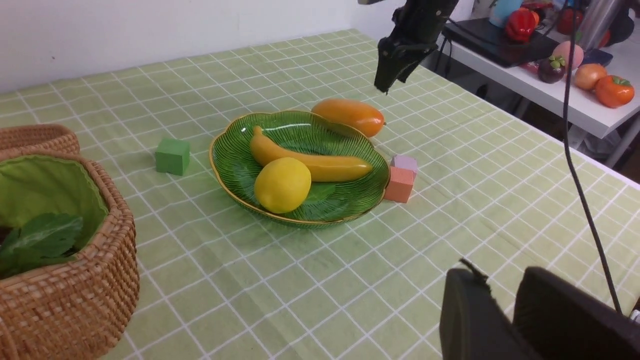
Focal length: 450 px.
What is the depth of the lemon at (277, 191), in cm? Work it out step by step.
True span: about 7.4 cm
Edge pixels: (265, 208), (300, 161)
Span in the image = sqrt((300 - 265)^2 + (208 - 161)^2) = 59 px
Distance from the camera = focal length * true span / span in the image = 450 * 7.4 / 59 = 56.4 cm
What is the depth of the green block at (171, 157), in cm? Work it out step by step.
True span: about 4.7 cm
Edge pixels: (169, 173), (175, 139)
Span in the image = sqrt((175 - 169)^2 + (173 - 139)^2) = 35 px
Distance from the camera = focal length * true span / span in the image = 450 * 4.7 / 35 = 60.4 cm
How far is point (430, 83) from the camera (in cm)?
104.9
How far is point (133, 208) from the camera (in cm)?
55.8
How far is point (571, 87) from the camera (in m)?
1.174
